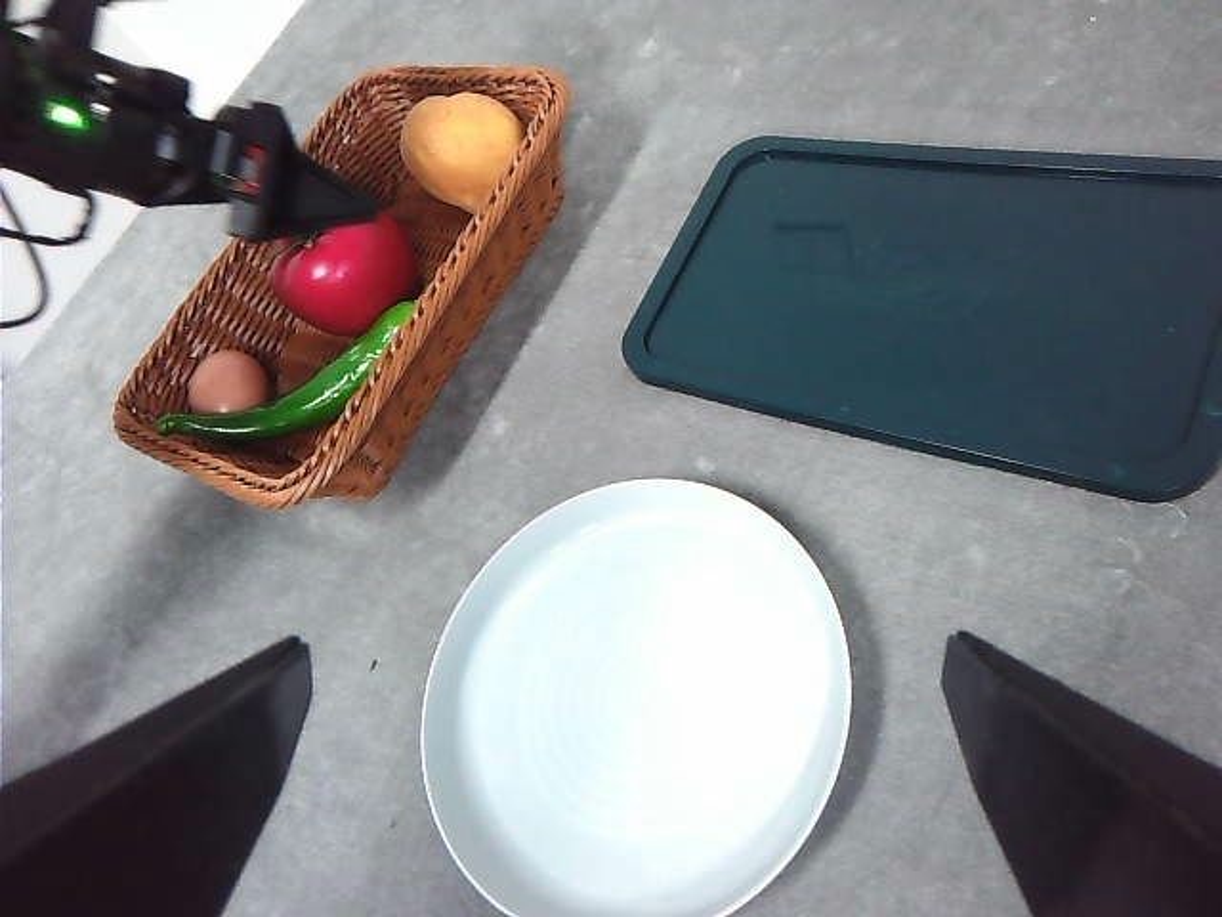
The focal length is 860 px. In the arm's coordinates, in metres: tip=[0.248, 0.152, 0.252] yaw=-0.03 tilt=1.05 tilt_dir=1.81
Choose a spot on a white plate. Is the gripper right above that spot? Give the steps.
White plate: pixel (636, 698)
Where the gripper would land: (909, 898)
Gap right in the picture ≈ -0.093 m
Gap up in the picture ≈ 0.077 m
Picture right, in the arm's axes = (cos(yaw), sin(yaw)) = (cos(-0.03), sin(-0.03)) = (1.000, -0.030)
Picture up, in the arm's axes = (-sin(yaw), cos(yaw)) = (0.030, 1.000)
Move = gap right × picture right + gap up × picture up = -0.093 × (1.000, -0.030) + 0.077 × (0.030, 1.000) = (-0.091, 0.080) m
New position = tip + move = (0.248, 0.152) + (-0.091, 0.080) = (0.157, 0.232) m
Length of the move = √((-0.091)² + 0.080²) = 0.121 m
Lined up (within 0.02 m)? 0.121 ≥ 0.02, so no
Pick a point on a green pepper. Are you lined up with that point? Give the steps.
Green pepper: pixel (304, 394)
Where the gripper would land: (909, 898)
Gap right in the picture ≈ -0.264 m
Gap up in the picture ≈ 0.252 m
Picture right, in the arm's axes = (cos(yaw), sin(yaw)) = (cos(-0.03), sin(-0.03)) = (1.000, -0.030)
Picture up, in the arm's axes = (-sin(yaw), cos(yaw)) = (0.030, 1.000)
Move = gap right × picture right + gap up × picture up = -0.264 × (1.000, -0.030) + 0.252 × (0.030, 1.000) = (-0.256, 0.260) m
New position = tip + move = (0.248, 0.152) + (-0.256, 0.260) = (-0.008, 0.412) m
Length of the move = √((-0.256)² + 0.260²) = 0.365 m
Lined up (within 0.02 m)? 0.365 ≥ 0.02, so no
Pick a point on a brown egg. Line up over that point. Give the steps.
Brown egg: pixel (224, 383)
Where the gripper would land: (909, 898)
Gap right in the picture ≈ -0.323 m
Gap up in the picture ≈ 0.276 m
Picture right, in the arm's axes = (cos(yaw), sin(yaw)) = (cos(-0.03), sin(-0.03)) = (1.000, -0.030)
Picture up, in the arm's axes = (-sin(yaw), cos(yaw)) = (0.030, 1.000)
Move = gap right × picture right + gap up × picture up = -0.323 × (1.000, -0.030) + 0.276 × (0.030, 1.000) = (-0.315, 0.286) m
New position = tip + move = (0.248, 0.152) + (-0.315, 0.286) = (-0.067, 0.438) m
Length of the move = √((-0.315)² + 0.286²) = 0.425 m
Already lined up (within 0.02 m)? 0.425 ≥ 0.02, so no
